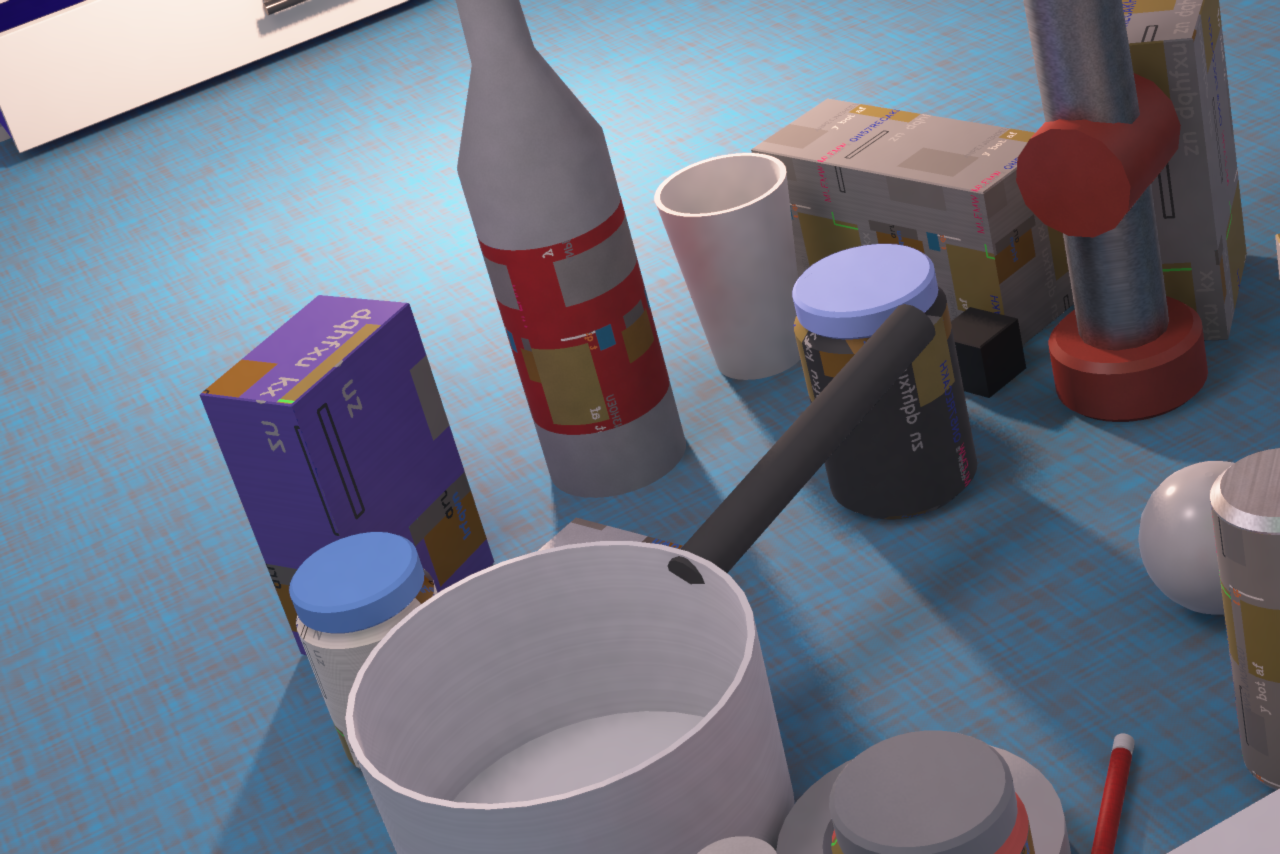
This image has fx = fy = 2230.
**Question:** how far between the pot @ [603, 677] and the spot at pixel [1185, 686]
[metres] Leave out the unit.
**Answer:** 0.254

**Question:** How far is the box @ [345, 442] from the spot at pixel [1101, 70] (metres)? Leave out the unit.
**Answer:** 0.393

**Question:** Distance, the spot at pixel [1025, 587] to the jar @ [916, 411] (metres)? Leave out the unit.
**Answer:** 0.099

